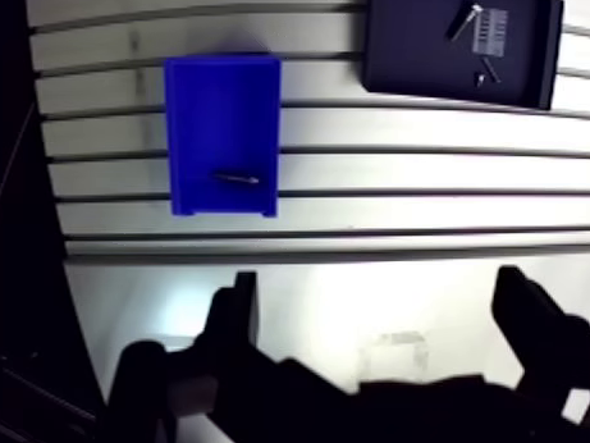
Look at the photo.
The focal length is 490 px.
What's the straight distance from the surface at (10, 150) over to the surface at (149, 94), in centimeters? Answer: ~130.2 centimeters
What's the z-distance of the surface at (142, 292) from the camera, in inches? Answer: ~22.5 inches
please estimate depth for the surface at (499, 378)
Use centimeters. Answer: ~65.6 centimeters
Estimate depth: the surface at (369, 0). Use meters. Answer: ~0.431 meters
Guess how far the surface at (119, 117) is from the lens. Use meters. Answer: ~0.496 meters
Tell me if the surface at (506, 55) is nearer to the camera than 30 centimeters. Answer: no
